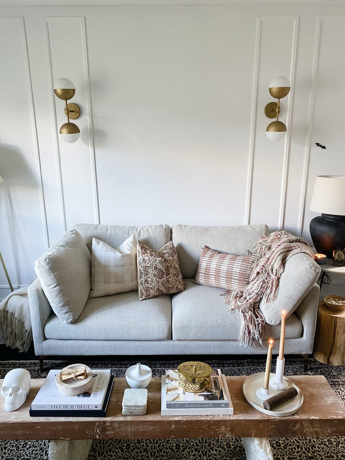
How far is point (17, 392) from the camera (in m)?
1.488
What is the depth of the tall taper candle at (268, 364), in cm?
150.8
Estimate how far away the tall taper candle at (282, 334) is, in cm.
149.2
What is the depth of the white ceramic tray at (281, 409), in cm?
153.9
